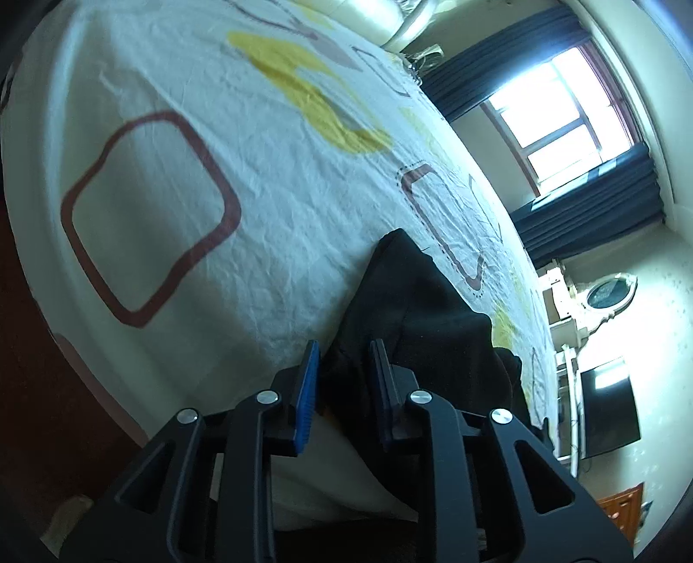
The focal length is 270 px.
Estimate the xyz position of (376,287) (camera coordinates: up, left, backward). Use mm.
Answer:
(-5, -21, -184)

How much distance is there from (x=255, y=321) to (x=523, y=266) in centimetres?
131.1

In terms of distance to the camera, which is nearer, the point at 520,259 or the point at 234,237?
the point at 234,237

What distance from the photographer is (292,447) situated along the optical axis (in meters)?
0.06

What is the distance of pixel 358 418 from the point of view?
0.440ft

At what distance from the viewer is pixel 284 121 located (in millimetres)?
212

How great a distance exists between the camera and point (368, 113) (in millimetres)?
378

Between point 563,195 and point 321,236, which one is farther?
point 563,195

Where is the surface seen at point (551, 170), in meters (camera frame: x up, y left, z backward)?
(1.461, -2.744, -2.550)

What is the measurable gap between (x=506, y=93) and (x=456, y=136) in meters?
2.30

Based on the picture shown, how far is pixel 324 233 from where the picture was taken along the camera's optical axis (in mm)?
192

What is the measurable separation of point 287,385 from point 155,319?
69 millimetres

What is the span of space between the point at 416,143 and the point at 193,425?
1.932 feet

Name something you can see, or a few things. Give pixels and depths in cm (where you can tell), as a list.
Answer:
- dark screen (607, 411)
- window (559, 117)
- white patterned sheet (269, 208): 16.3 cm

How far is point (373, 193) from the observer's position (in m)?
0.27

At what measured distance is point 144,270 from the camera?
0.10 metres

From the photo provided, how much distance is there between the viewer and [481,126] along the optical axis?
2.57 metres

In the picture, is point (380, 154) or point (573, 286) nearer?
point (380, 154)
